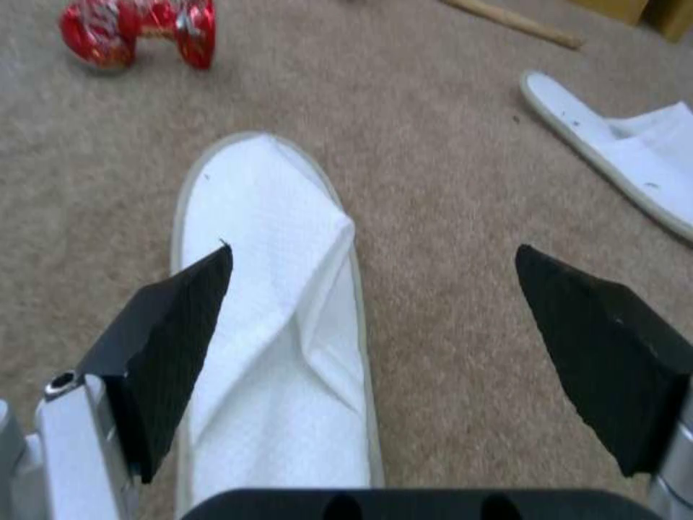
Between the point at (x=582, y=217) and the point at (x=368, y=24), the nearer to the camera turns out to be the point at (x=582, y=217).
Comparing the point at (x=600, y=321) with the point at (x=403, y=369), the object at greater depth is the point at (x=403, y=369).
Out of the point at (x=429, y=177) and the point at (x=678, y=368), closest to the camera is the point at (x=678, y=368).
Looking through the camera, the point at (x=140, y=115) is about 284 millimetres away.
Straight-line distance, the point at (x=429, y=177) to the point at (x=600, y=321): 244 millimetres.
